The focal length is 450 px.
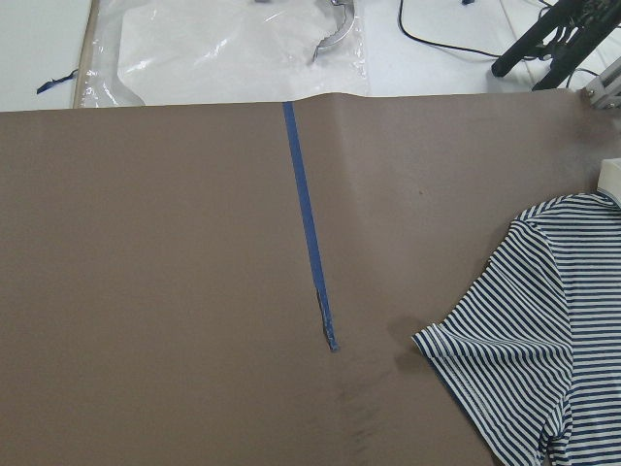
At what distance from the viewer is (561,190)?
0.491m

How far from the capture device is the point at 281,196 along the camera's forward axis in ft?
1.406

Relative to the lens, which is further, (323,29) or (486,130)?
(323,29)

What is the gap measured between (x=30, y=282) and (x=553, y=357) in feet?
1.512

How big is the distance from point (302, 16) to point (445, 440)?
0.562m

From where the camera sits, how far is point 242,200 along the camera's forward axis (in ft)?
1.378

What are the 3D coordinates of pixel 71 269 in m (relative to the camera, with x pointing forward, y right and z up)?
(0.373, -0.198, -0.028)

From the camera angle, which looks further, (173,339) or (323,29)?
(323,29)

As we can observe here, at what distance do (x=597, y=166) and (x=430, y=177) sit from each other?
20.8 centimetres

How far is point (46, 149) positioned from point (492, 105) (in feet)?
1.516

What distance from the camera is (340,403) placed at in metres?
0.374

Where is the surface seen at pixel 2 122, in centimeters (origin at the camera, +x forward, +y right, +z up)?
(40.5, -27.8, 10.2)

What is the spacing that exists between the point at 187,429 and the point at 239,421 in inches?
1.54

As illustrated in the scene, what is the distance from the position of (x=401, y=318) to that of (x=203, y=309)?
17.5 cm

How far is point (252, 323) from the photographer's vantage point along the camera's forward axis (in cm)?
38.3

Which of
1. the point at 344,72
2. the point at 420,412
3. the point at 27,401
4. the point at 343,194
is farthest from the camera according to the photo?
the point at 344,72

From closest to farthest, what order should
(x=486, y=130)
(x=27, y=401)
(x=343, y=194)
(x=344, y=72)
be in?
(x=27, y=401)
(x=343, y=194)
(x=486, y=130)
(x=344, y=72)

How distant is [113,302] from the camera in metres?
0.370

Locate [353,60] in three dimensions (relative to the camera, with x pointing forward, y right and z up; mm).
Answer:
(631, 60, 244)

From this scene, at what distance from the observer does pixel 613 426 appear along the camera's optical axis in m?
0.406

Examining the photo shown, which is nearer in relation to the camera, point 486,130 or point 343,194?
point 343,194

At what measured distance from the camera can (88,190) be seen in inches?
15.67

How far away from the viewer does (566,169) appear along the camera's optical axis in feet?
1.645
